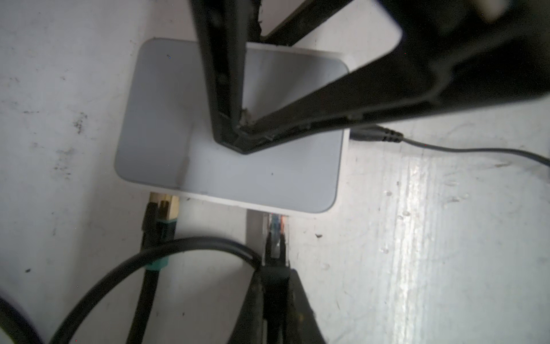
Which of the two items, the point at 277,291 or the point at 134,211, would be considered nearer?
the point at 277,291

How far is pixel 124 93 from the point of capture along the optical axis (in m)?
0.114

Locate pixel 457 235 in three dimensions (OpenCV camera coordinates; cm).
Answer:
(9.1, 3.1, 9.6)

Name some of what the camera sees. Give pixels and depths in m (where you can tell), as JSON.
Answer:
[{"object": "teal boot", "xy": [163, 214], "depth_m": 0.094}, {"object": "thin power lead", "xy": [374, 135], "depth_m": 0.096}, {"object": "clear plug", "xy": [276, 226]}]

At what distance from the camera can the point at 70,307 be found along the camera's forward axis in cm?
10.2

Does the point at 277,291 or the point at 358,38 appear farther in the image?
the point at 358,38

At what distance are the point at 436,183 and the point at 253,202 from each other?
0.094m

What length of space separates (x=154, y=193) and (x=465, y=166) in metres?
0.156

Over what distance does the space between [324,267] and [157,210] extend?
0.086m

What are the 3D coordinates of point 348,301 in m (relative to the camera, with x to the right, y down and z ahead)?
(0.037, 0.062, 0.095)

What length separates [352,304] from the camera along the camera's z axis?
9.5cm

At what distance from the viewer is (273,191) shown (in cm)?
8.3

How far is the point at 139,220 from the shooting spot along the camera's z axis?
0.345ft

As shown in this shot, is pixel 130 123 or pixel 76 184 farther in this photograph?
pixel 76 184

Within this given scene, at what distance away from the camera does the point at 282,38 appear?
0.096m

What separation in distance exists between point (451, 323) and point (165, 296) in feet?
0.463

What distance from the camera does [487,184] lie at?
3.83 inches

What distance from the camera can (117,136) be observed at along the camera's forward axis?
0.365 ft
